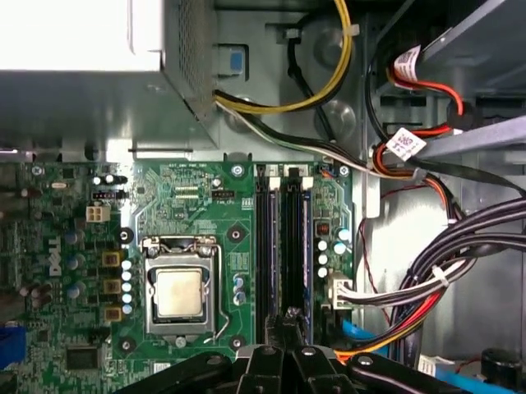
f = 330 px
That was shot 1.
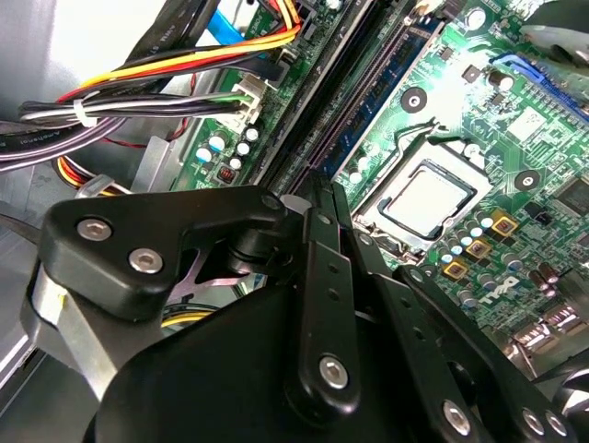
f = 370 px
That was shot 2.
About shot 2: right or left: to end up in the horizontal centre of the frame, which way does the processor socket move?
left
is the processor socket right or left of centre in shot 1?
left
